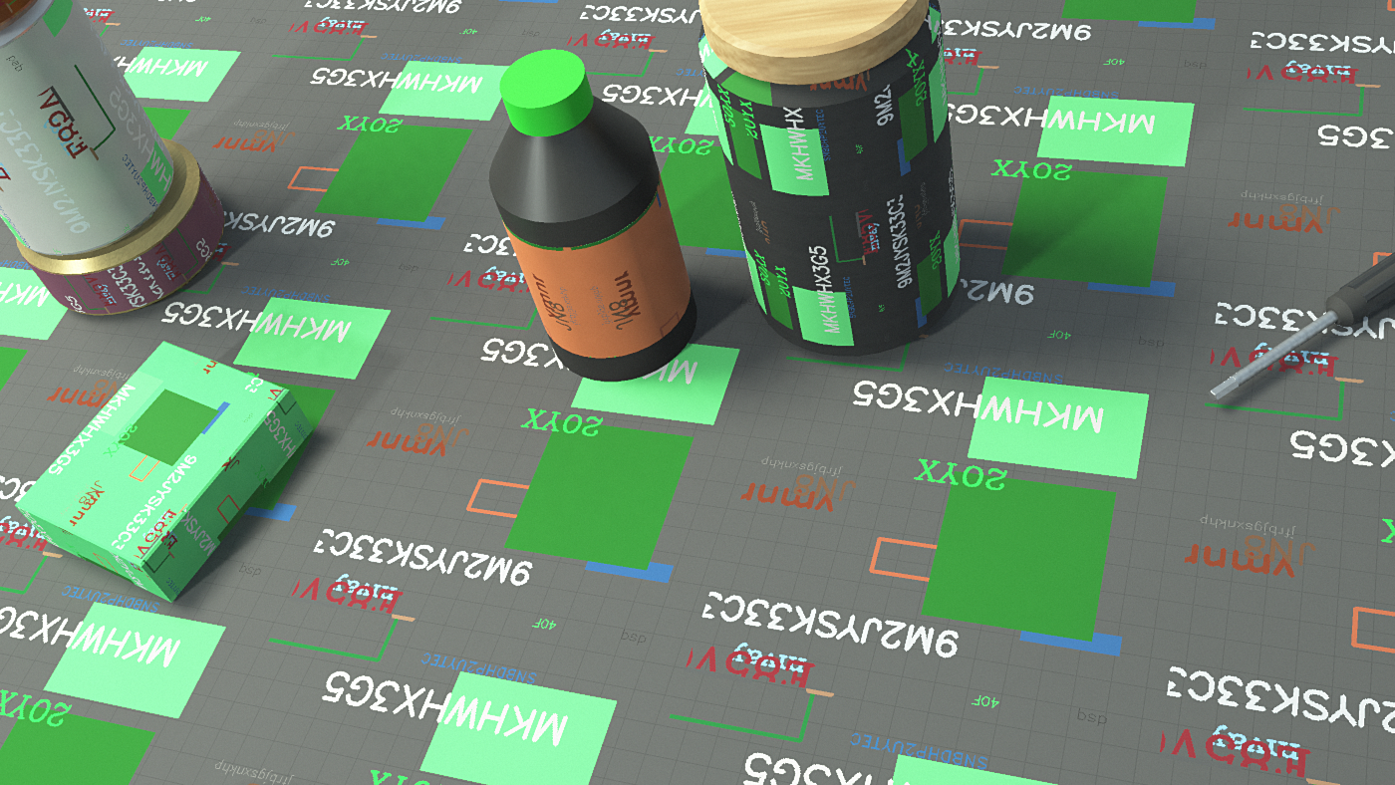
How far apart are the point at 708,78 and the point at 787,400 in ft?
0.438

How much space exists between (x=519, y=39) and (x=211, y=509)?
11.54 inches

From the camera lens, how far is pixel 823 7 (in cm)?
50.1

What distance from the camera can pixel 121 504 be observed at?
0.592m

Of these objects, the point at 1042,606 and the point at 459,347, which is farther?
the point at 459,347

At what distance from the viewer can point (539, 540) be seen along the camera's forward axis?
1.901 ft

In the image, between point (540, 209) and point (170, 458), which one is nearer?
point (540, 209)

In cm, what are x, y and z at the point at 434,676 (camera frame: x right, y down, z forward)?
(-9.2, 9.9, 55.1)

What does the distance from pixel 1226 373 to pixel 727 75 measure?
8.35 inches

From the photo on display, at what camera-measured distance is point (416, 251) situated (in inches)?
27.08

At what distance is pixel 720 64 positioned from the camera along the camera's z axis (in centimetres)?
51.8

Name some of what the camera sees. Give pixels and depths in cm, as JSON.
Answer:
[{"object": "box", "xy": [166, 469], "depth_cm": 59.8}]

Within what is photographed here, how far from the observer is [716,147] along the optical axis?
2.276 ft

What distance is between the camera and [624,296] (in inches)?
23.01

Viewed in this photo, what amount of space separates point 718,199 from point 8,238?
1.122 ft

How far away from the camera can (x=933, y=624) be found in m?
0.528

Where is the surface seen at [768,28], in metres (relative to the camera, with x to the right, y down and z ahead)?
(0.023, -0.115, 0.500)

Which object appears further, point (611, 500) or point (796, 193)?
point (611, 500)
